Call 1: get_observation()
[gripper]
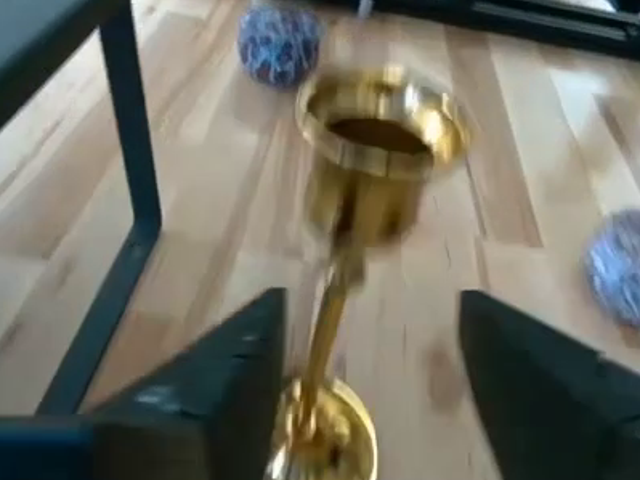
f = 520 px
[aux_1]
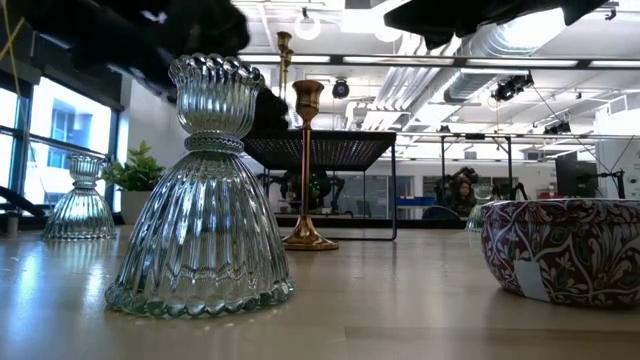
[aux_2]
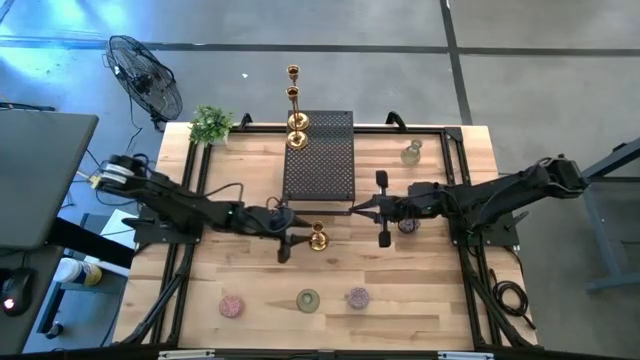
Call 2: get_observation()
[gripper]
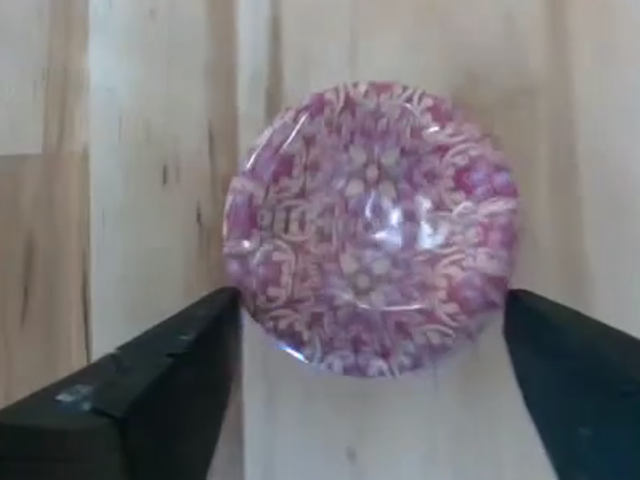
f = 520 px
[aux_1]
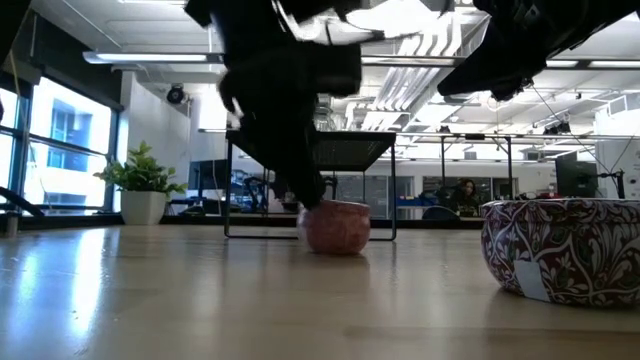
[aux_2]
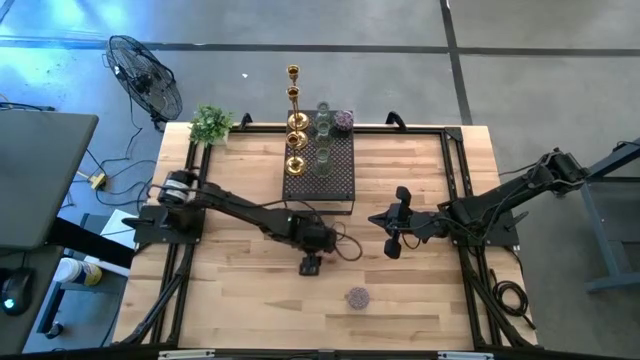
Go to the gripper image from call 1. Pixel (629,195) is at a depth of 35.9 centimetres.
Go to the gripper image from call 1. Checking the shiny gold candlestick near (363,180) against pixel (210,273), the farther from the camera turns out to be pixel (210,273).
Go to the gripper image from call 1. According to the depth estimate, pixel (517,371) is 7.9 centimetres from the camera.
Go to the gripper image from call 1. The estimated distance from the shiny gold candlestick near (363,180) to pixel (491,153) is 30.4 centimetres.
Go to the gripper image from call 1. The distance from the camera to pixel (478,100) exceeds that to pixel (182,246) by 14.8 centimetres.
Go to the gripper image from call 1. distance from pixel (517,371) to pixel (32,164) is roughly 29.7 centimetres
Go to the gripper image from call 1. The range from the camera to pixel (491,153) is 36.9 centimetres.
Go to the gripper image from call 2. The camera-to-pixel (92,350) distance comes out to 13.7 centimetres.
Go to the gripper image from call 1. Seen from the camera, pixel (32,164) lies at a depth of 29.5 centimetres.
